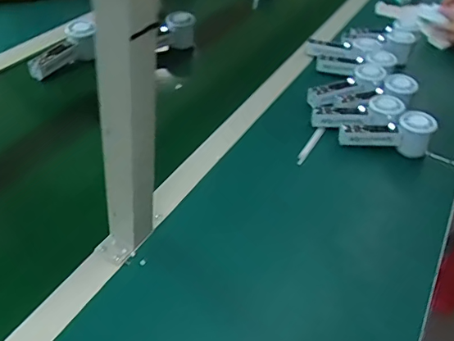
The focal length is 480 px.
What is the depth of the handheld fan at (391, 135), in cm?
80.7
